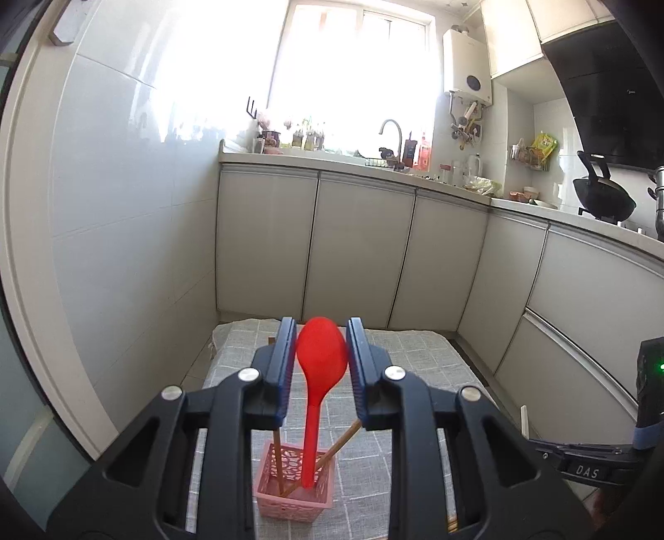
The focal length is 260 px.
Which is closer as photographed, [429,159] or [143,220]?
[143,220]

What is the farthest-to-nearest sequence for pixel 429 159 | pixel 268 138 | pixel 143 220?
pixel 429 159 > pixel 268 138 > pixel 143 220

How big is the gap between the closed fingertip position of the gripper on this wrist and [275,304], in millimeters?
892

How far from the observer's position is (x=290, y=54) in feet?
3.99

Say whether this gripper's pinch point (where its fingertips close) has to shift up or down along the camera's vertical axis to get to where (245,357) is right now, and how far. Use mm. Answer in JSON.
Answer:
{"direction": "down", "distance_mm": 157}

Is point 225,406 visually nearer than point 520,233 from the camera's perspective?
Yes

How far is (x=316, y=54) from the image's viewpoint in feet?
4.03

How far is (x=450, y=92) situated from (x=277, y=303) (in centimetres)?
162.3

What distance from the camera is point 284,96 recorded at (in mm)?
1293

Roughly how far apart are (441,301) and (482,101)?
1331 mm

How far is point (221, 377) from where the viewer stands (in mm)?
404

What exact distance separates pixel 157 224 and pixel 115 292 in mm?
205

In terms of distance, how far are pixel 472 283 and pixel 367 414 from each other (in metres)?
1.24

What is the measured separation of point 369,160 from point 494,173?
82.9 cm

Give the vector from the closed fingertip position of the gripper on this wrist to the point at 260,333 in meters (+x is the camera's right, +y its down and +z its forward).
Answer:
(-0.141, 0.131, 0.441)

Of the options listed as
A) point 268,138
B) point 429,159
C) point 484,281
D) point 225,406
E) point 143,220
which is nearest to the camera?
point 225,406

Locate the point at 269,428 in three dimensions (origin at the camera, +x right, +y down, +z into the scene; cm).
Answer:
(-1.6, 5.2, 6.8)

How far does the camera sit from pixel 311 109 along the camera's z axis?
1325 mm

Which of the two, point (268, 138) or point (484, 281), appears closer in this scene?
point (484, 281)

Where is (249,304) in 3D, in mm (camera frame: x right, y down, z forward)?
(-285, 166, 985)

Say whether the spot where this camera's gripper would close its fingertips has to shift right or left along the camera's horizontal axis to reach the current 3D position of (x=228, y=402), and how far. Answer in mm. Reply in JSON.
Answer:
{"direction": "left", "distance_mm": 27}

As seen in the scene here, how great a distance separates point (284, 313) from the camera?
3.313ft

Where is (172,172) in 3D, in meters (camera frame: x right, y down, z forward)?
(-0.376, -0.230, 0.541)

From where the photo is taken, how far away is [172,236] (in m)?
0.60

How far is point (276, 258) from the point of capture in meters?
0.95

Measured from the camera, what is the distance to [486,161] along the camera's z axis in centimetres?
133.2

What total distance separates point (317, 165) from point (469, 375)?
81.4 cm
